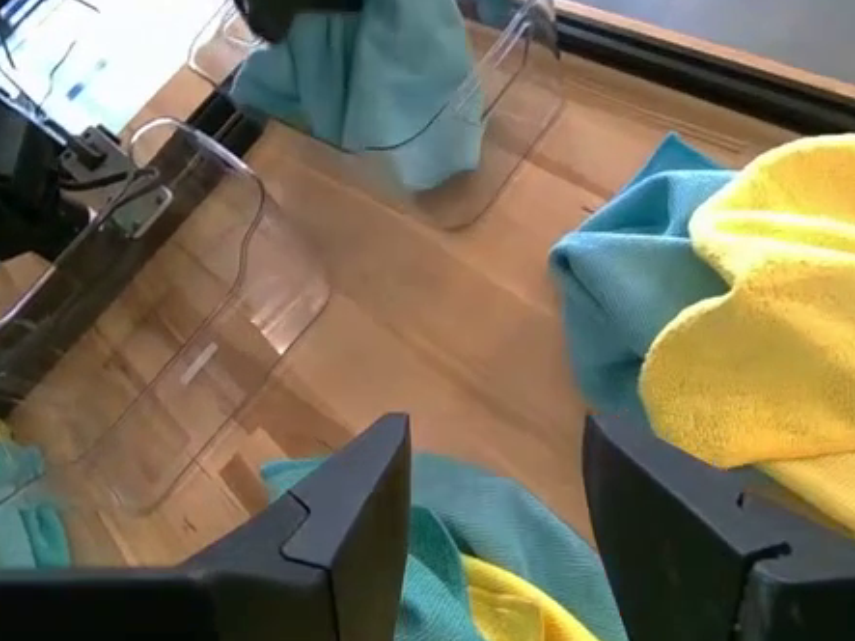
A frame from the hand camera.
The big yellow towel near x=827, y=375 doesn't move. Which way, right or left, does the teal microfiber towel near x=630, y=271 need to travel in the image to reach it?
Answer:
Right
Determine whether the teal microfiber towel near x=630, y=271 is down or up from the big yellow towel near x=827, y=375 in the image.
Answer:
Up
Would the fingertips end up beyond the big yellow towel near x=827, y=375 if the gripper moved forward exactly 3 inches? Reply YES or NO.
Answer:
NO
